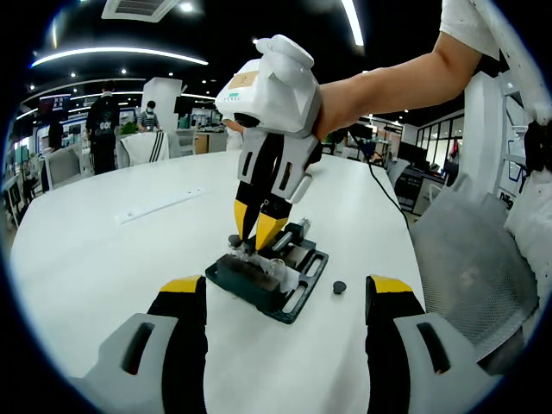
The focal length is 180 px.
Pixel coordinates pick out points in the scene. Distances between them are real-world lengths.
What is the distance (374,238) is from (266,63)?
42.7cm

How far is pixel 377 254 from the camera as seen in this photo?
0.338 m

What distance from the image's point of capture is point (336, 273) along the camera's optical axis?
284mm

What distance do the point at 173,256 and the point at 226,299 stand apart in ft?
0.419

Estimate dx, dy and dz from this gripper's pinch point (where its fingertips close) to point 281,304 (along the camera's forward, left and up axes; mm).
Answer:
(91, 3, -70)

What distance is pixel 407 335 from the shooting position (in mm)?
44

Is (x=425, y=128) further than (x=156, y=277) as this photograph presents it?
Yes

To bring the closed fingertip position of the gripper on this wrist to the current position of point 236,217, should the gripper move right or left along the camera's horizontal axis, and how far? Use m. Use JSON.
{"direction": "left", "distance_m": 0.057}

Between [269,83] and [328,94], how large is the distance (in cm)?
8.0

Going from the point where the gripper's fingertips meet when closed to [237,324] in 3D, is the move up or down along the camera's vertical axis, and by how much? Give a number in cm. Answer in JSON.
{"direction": "down", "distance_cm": 8.5}

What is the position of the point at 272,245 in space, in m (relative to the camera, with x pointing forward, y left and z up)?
(0.271, 0.013, -0.065)

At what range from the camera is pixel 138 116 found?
8.165ft

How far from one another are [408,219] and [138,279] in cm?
286.9

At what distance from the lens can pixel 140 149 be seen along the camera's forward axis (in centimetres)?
82.0

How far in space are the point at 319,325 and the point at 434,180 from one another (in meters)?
3.014

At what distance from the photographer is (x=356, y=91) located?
15.6 cm

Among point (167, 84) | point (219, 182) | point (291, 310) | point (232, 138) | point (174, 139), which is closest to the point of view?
point (291, 310)

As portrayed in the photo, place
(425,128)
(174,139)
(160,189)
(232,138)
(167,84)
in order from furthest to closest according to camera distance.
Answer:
(425,128), (167,84), (232,138), (174,139), (160,189)

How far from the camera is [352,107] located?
0.534ft

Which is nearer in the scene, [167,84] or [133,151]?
[133,151]

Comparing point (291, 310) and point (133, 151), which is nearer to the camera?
point (291, 310)

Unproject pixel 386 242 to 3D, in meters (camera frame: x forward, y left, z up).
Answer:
(0.385, -0.257, -0.098)

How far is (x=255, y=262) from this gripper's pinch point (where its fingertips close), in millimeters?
108

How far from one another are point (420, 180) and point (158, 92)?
5.924 meters

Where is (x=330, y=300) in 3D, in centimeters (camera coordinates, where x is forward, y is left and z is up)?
(22.8, -7.1, -14.1)

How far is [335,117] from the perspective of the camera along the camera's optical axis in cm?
16.4

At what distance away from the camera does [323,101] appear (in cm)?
16.0
